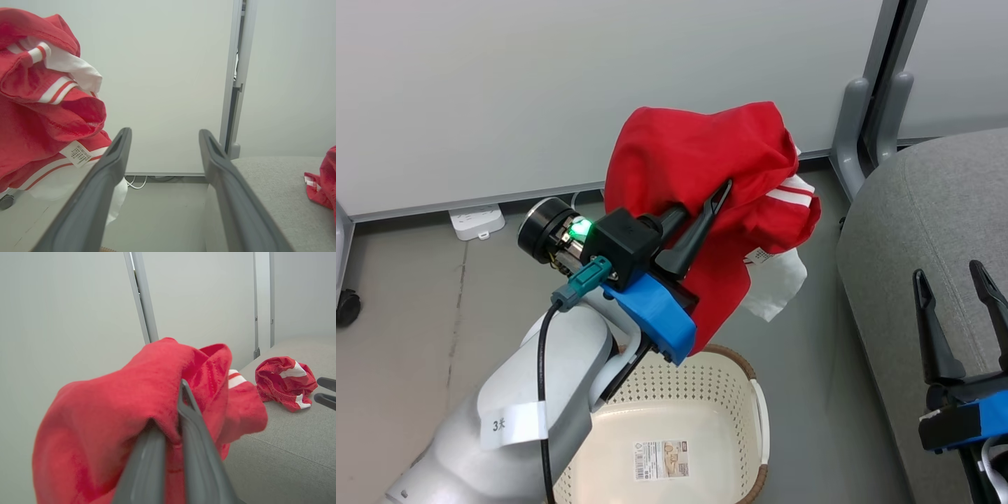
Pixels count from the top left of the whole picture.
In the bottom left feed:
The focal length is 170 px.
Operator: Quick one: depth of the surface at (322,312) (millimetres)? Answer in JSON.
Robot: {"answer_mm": 1079}
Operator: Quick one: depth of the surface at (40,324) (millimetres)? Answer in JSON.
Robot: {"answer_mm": 483}
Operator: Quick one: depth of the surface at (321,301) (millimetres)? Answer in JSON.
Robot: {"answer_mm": 1061}
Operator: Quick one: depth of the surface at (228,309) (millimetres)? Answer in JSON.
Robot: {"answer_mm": 1120}
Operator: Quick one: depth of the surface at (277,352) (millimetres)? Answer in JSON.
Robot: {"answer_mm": 815}
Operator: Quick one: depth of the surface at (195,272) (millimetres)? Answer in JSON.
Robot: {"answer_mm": 856}
